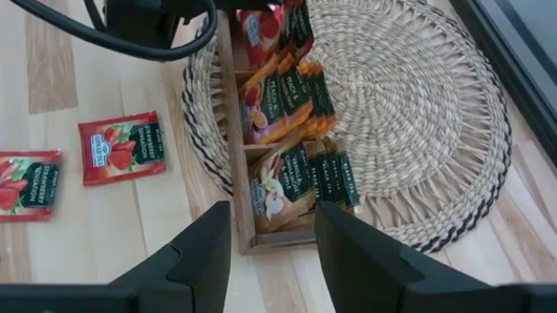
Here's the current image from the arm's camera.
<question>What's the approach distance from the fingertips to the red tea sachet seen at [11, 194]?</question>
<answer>~17.0 cm</answer>
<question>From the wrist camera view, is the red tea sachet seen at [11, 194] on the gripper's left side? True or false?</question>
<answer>true</answer>
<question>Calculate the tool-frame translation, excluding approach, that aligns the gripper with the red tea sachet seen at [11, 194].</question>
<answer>left: 21.4 cm, down: 8.2 cm</answer>
